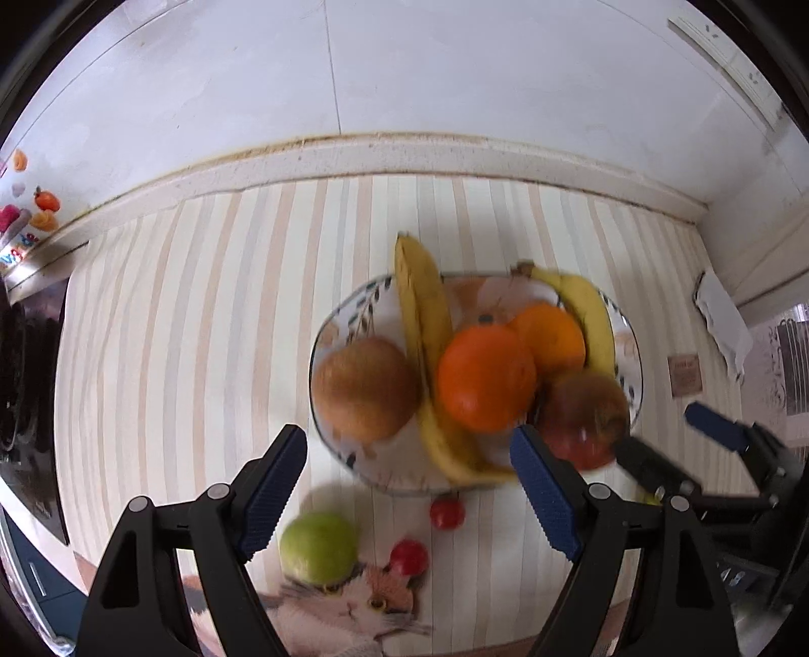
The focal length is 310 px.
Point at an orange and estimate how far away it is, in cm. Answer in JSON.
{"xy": [487, 370], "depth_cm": 15.9}
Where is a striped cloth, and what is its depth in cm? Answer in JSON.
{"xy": [197, 307], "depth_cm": 24.6}
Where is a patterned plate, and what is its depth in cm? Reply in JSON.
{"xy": [397, 466], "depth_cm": 20.7}
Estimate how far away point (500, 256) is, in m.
0.27
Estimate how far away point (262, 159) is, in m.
0.25
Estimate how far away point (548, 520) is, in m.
0.08
